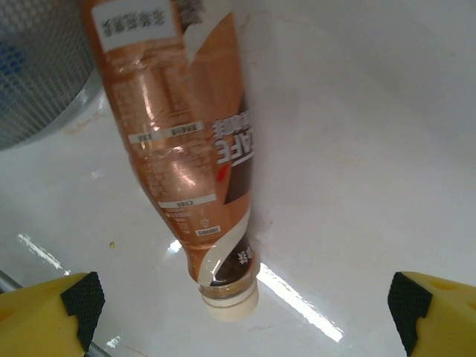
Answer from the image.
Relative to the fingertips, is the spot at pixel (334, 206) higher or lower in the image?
higher

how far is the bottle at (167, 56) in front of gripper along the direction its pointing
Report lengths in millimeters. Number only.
45

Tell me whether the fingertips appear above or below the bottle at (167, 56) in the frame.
below

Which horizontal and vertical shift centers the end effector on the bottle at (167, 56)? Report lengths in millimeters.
left by 28 and up by 66

